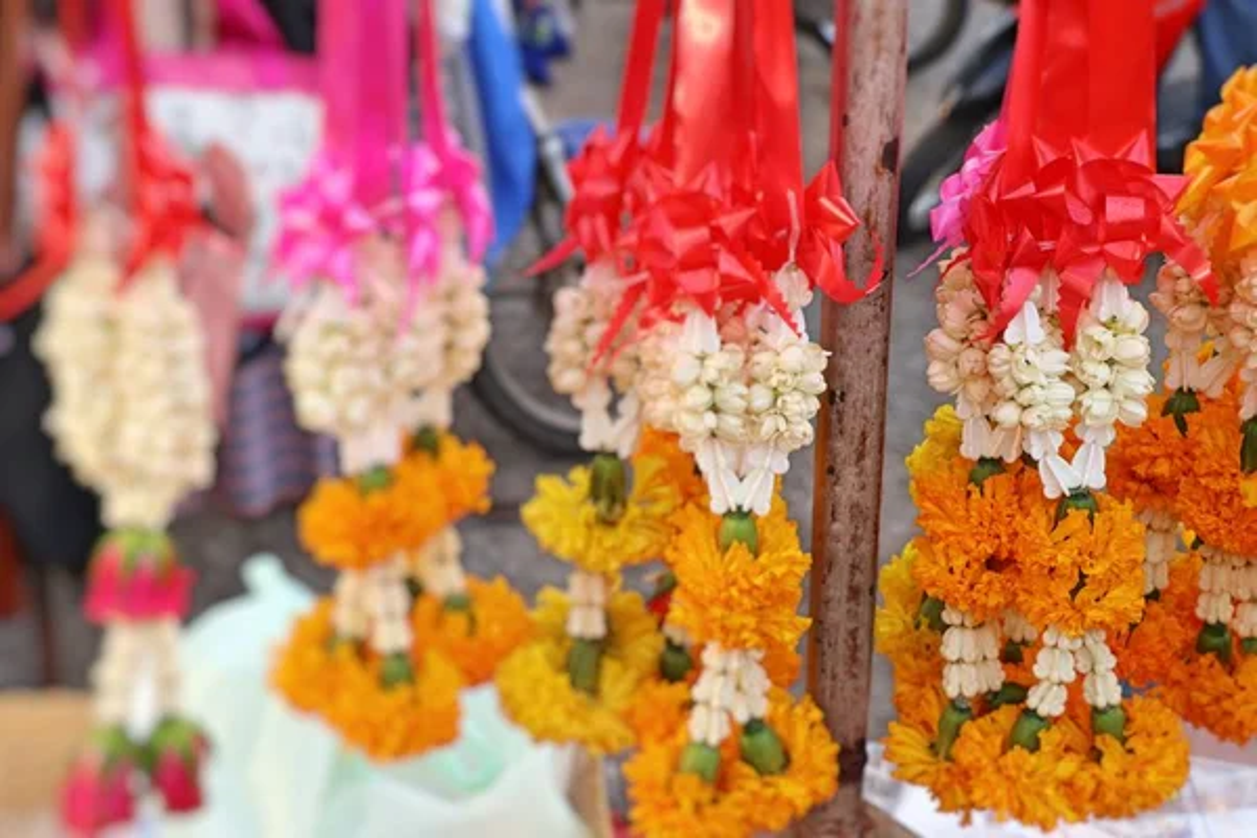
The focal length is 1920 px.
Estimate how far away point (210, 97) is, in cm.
64.0
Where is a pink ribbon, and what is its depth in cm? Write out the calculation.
Location: (964, 189)
Opposite edges: (914, 275), (1000, 120)
Span in the image = sqrt((1000 - 914)^2 + (275 - 120)^2) = 177 px
True span ≈ 6.8 cm
Distance = focal length * true span / span in the image = 1920 * 6.8 / 177 = 73.8 cm
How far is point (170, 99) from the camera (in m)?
0.632
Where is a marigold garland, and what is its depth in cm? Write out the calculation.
Location: (1042, 591)
Opposite edges: (945, 411), (1071, 818)
Span in the image = sqrt((1071 - 945)^2 + (818 - 411)^2) = 426 px
True span ≈ 16.3 cm
Distance = focal length * true span / span in the image = 1920 * 16.3 / 426 = 73.5 cm
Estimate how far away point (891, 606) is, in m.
0.797
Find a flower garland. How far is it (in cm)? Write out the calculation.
Location: (135, 472)
Opposite edges: (128, 13), (128, 818)
Span in the image = 818 - 13 = 805 px
True span ≈ 26.3 cm
Distance = focal length * true span / span in the image = 1920 * 26.3 / 805 = 62.7 cm
